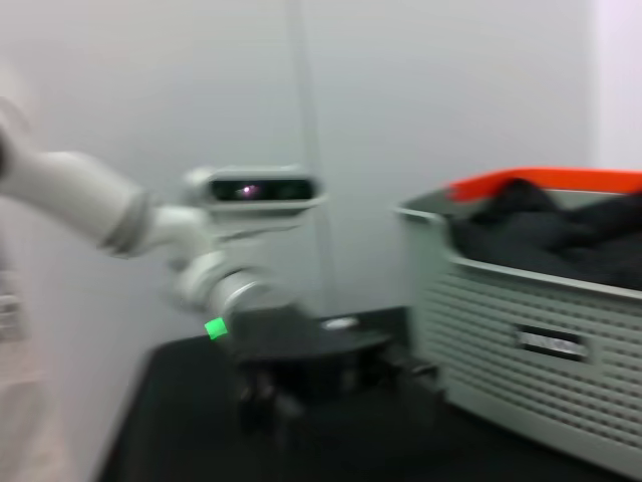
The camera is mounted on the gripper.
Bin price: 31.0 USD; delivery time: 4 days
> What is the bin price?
31.0 USD
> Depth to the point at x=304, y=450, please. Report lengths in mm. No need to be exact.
540mm
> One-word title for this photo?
Robotics
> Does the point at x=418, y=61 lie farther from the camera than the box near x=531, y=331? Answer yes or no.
yes
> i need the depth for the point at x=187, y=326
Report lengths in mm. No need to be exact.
855mm
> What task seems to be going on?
Possibly handling cloth with a robot arm
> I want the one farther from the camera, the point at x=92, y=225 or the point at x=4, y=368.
the point at x=4, y=368
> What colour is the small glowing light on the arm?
The small glowing light is green.
